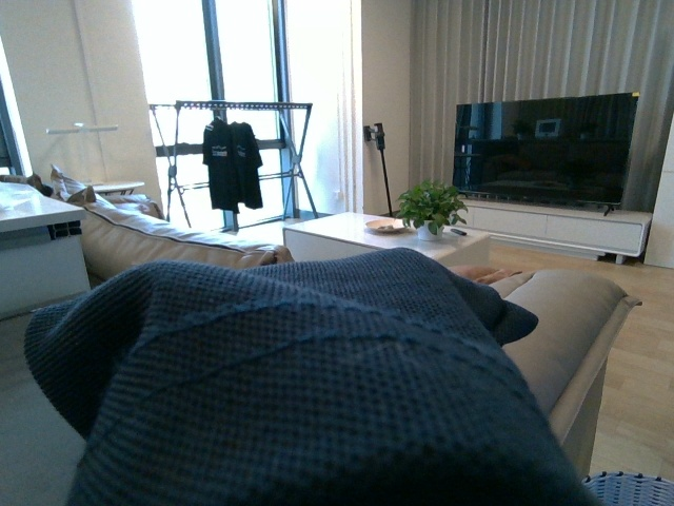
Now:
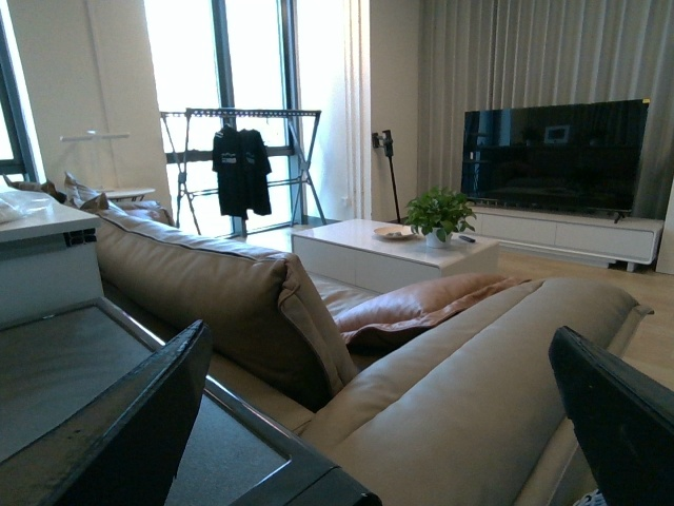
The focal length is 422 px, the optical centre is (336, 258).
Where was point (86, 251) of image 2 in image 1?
[71, 244]
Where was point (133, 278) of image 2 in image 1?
[121, 272]
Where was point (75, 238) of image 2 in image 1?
[59, 231]
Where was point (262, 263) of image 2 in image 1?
[252, 255]
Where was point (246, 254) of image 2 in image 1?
[236, 247]
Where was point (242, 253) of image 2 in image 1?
[231, 246]
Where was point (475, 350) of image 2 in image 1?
hidden
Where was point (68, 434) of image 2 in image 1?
on the gripper
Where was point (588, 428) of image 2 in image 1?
on the gripper
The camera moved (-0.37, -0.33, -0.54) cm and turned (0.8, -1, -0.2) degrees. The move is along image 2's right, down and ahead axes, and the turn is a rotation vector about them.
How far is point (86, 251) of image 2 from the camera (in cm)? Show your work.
Same point in image 1: (71, 244)
Lens distortion: small
With the camera's turn undone = (71, 244) rotated by (-0.8, 1, 0.2) degrees = (81, 249)
Disparity in x = 81 - 86 = -5 px, too small to triangulate
Depth by eye ~ 64.2 cm
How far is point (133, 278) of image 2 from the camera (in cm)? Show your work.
Same point in image 1: (121, 272)
Lens distortion: small
With the camera's turn undone = (121, 272) rotated by (-0.8, 1, 0.2) degrees = (130, 277)
Disparity in x = 130 - 133 = -3 px, too small to triangulate
Depth by eye ~ 86.6 cm
